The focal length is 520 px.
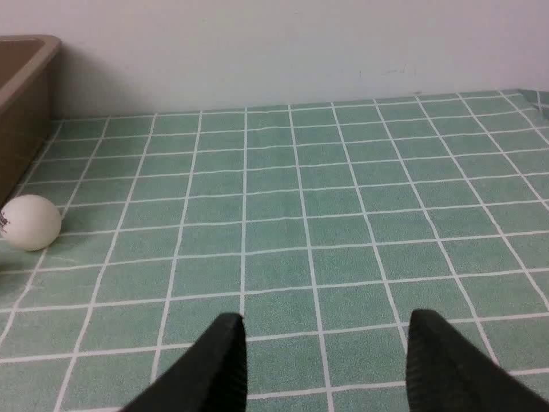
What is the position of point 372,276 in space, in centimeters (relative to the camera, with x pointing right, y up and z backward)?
(6.5, -4.6, -33.9)

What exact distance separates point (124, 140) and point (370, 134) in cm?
24.2

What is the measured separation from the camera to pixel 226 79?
0.56m

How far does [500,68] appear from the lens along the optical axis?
1.826ft

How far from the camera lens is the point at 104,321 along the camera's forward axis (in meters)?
0.32

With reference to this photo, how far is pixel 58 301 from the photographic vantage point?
0.34m

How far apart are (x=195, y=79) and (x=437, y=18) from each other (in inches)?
10.11

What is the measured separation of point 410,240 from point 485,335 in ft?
0.30

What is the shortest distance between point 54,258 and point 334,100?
0.33 meters

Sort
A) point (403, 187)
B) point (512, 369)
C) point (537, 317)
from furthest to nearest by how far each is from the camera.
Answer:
point (403, 187), point (537, 317), point (512, 369)

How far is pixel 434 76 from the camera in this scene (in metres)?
0.56

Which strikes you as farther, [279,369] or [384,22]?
[384,22]

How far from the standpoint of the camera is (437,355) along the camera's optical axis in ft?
0.30

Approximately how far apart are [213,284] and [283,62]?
0.956 feet

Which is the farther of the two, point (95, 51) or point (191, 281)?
point (95, 51)

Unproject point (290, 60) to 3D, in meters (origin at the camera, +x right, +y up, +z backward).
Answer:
(0.017, 0.152, -0.546)

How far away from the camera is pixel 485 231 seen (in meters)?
0.37

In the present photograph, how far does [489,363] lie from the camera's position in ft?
0.29

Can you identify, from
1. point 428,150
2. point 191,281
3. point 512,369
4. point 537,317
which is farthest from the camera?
point 428,150

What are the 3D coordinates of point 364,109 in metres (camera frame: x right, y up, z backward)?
(0.097, 0.104, -0.553)

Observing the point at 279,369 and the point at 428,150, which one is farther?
the point at 428,150

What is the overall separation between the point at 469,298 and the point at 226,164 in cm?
24.7

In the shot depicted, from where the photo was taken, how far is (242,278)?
345 mm
